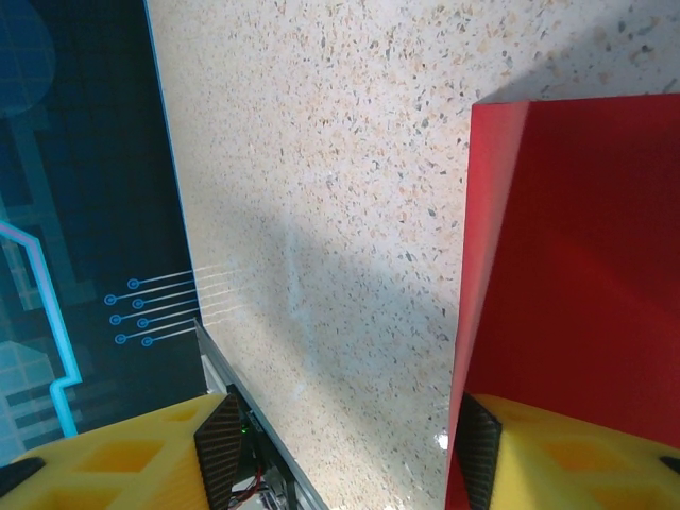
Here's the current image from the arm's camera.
Distance of pixel (539, 323) from the lens in cm?
Answer:
13
What's the distance to the red paper at (575, 243) from the camera position in cm?
Answer:
12
Between pixel (595, 317) and pixel (359, 423), which is nearer the lens?
Answer:
pixel (595, 317)
Determine whether pixel (397, 475) is positioned at a distance of less than 50cm from the camera.
Answer:
Yes.
How far from the camera would you say pixel (130, 87) is in cm?
Answer:
63
distance from camera to pixel (207, 174) in cm?
Answer:
46
